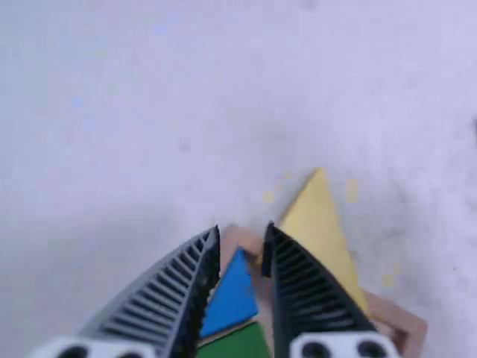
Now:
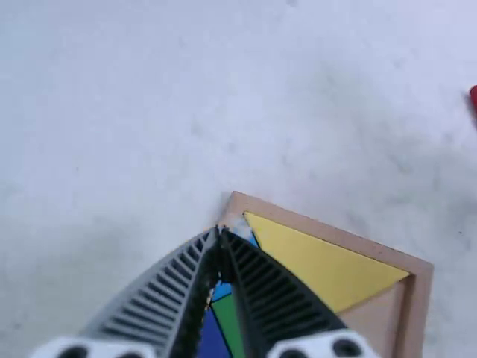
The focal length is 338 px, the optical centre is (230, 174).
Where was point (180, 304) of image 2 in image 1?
on the gripper
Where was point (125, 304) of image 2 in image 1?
on the gripper
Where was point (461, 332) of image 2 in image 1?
out of view
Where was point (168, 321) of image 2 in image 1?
on the gripper
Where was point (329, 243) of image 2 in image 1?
hidden
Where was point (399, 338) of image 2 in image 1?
out of view
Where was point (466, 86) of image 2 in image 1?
out of view
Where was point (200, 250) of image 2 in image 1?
on the gripper
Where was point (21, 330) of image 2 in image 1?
out of view
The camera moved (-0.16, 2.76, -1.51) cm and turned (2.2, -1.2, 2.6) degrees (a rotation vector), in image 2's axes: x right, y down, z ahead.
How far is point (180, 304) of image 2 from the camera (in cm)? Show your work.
In image 1: it moves with the camera, so can't triangulate
Estimated depth ≈ 9.3 cm
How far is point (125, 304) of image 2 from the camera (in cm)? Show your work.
In image 1: it moves with the camera, so can't triangulate
Estimated depth ≈ 9.3 cm
